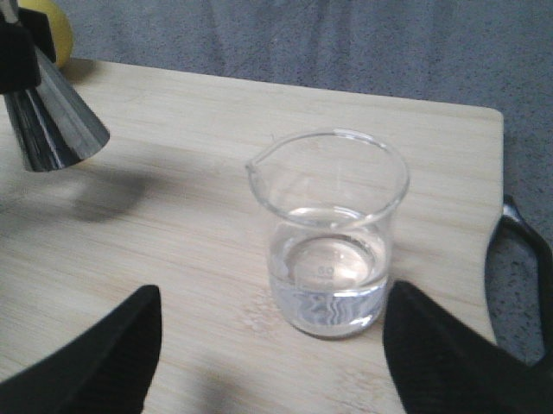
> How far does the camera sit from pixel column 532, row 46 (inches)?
15.0 inches.
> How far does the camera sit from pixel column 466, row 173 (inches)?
8.6 inches.
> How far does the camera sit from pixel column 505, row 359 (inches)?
3.1 inches.
